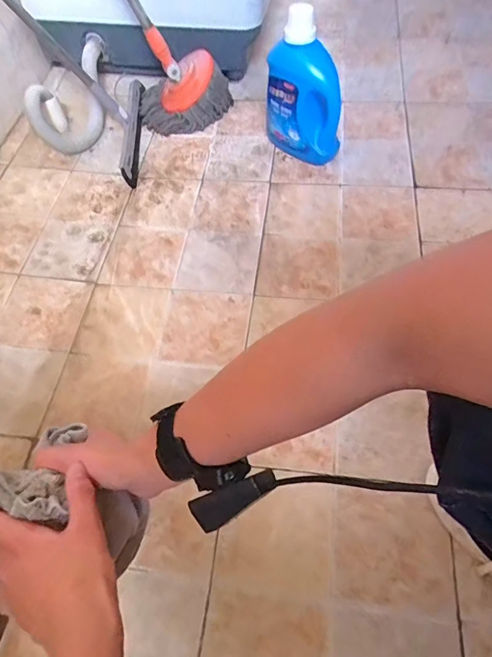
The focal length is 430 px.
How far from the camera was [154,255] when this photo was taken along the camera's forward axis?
82.7 cm

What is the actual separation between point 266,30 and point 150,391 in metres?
1.014

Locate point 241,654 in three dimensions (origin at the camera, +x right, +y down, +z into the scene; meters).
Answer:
(-0.005, 0.381, 0.502)

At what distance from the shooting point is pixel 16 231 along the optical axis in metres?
0.864

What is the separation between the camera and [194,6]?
3.157 feet

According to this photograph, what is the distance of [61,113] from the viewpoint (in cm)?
100.9

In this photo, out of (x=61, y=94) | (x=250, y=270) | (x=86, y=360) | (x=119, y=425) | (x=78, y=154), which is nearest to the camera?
(x=119, y=425)

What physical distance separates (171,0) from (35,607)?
113.9 centimetres

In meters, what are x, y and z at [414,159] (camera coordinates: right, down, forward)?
(0.386, -0.386, 0.983)

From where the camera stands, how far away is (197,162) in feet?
3.149

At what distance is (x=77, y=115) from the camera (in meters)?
1.062

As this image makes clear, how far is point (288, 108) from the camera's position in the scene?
868 mm

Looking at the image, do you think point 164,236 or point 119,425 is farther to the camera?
point 164,236

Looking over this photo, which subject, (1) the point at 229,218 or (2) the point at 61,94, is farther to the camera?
(2) the point at 61,94

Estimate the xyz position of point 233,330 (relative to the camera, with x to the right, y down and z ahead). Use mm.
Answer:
(-22, 4, 736)

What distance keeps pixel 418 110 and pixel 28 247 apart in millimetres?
921

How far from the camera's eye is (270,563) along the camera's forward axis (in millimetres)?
546

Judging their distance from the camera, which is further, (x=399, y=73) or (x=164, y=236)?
(x=399, y=73)

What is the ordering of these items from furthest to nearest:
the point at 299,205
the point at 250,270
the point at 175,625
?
the point at 299,205
the point at 250,270
the point at 175,625

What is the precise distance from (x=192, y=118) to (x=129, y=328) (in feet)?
1.824

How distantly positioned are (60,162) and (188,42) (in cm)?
42.3

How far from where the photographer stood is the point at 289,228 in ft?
2.789

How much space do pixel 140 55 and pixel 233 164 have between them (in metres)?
0.373
